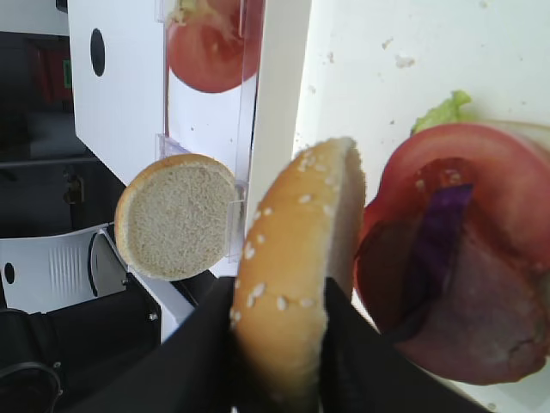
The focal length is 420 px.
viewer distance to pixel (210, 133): 34 cm
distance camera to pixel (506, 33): 15 cm
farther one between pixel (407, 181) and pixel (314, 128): pixel (314, 128)
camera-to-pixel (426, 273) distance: 14 cm
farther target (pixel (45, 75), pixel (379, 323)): pixel (45, 75)
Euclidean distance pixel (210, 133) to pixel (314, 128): 13 cm
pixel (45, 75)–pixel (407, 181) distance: 164 cm
